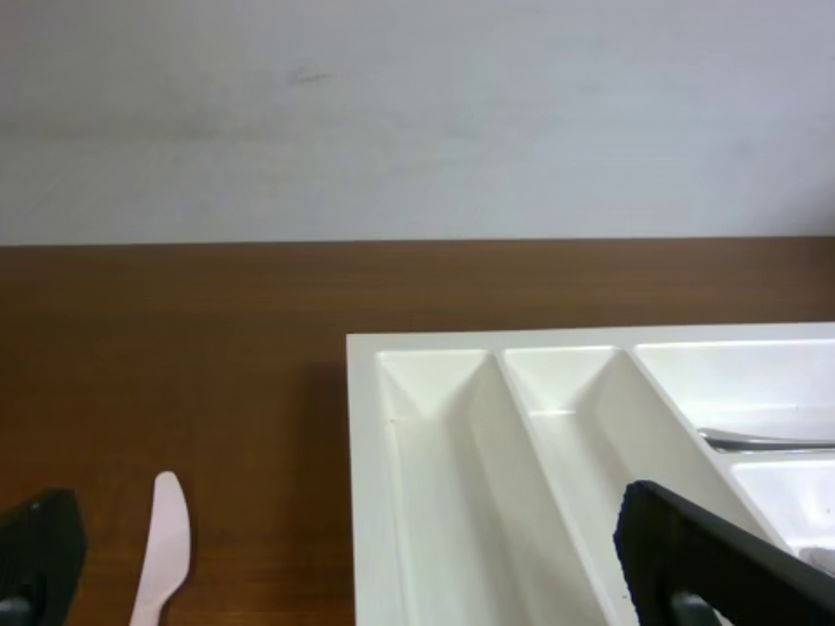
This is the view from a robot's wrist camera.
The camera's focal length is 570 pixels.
### left or right of the gripper, the tray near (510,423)?
right

### Approach-axis distance from fingertips to the tray, please. Use centimetres.
18.5 centimetres

